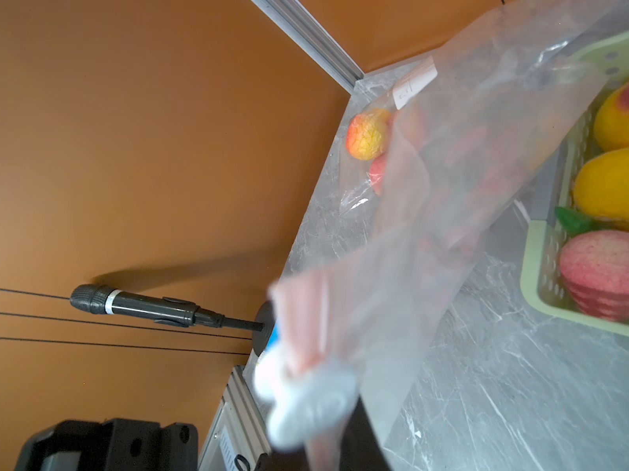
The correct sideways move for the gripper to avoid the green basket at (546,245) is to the left.
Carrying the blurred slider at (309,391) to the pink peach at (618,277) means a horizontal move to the right in the frame.
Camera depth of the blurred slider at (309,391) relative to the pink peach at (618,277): closer.
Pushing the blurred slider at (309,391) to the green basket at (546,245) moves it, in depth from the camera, farther
